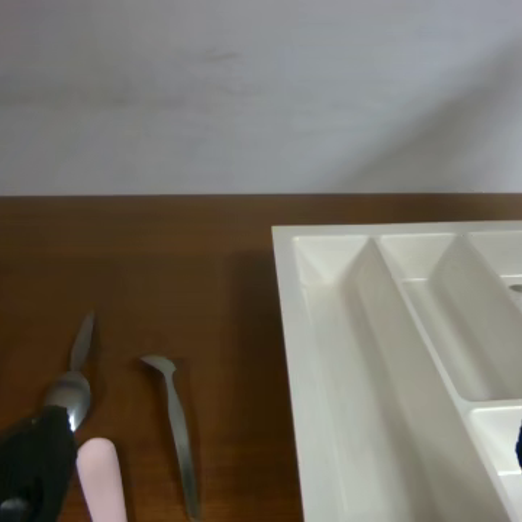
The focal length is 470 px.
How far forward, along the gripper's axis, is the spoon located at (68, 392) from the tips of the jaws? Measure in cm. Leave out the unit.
16.7
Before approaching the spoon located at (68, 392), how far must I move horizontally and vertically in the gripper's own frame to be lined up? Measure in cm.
15.2 left, 14.0 down
